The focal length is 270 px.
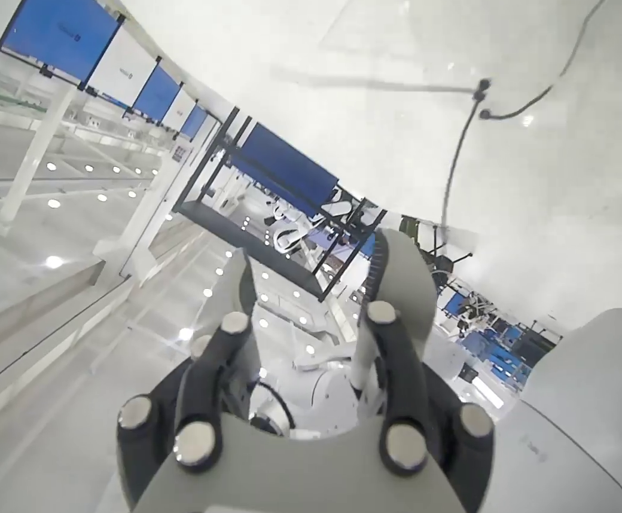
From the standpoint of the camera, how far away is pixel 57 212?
13.981 feet

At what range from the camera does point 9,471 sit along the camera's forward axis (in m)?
2.11

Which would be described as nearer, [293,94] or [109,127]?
[293,94]

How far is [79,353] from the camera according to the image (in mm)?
3087

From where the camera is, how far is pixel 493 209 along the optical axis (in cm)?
22.4

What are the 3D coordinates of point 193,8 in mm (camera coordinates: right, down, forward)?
(-128, -272, 278)

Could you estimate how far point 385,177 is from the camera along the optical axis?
34.9 centimetres

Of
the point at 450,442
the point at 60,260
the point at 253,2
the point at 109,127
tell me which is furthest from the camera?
the point at 109,127

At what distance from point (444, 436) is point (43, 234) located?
539.7cm

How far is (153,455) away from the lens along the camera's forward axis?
0.07 meters

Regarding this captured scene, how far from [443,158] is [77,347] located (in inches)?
164.59

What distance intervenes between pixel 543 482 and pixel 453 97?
42.7 cm

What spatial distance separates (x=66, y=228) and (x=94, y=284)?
1.00 meters

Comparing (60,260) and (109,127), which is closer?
(60,260)

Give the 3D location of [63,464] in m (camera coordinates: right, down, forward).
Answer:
(-2.058, 1.720, 2.310)

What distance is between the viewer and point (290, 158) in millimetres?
1481

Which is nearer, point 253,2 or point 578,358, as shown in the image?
point 253,2

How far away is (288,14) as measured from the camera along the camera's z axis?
0.18 metres

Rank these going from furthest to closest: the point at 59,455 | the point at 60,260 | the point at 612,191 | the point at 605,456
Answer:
1. the point at 60,260
2. the point at 59,455
3. the point at 605,456
4. the point at 612,191

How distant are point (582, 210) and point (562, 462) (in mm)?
331

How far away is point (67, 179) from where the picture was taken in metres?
4.51

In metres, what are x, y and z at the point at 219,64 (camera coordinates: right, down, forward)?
(-0.148, -0.311, 0.414)

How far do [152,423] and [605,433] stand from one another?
45.5cm
